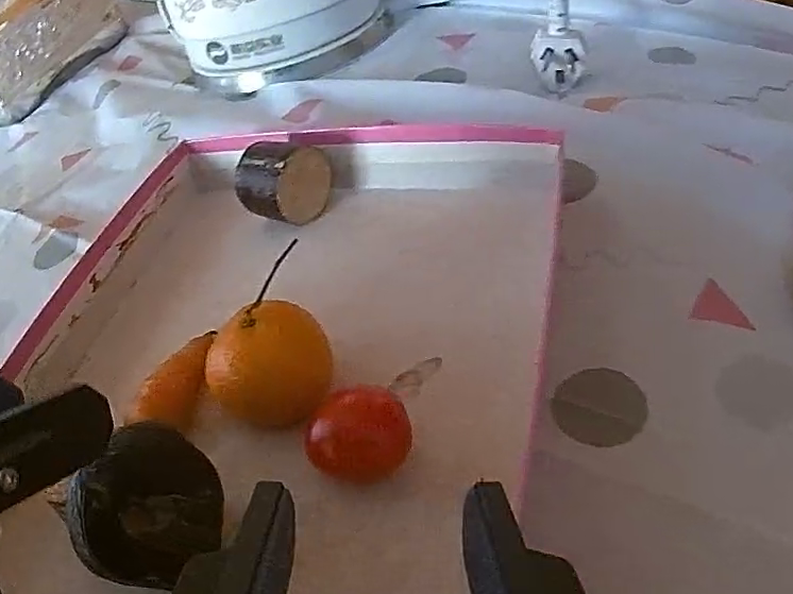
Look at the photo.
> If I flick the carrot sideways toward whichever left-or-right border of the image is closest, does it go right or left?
Left.
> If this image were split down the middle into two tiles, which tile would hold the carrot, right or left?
Left.
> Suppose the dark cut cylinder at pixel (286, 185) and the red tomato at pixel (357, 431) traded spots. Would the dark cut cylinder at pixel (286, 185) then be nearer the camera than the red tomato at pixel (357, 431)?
Yes.
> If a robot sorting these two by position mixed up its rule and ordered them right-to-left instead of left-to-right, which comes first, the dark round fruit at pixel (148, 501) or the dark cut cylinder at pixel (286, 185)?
The dark cut cylinder.
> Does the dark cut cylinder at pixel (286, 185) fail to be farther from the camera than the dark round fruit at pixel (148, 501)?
No.
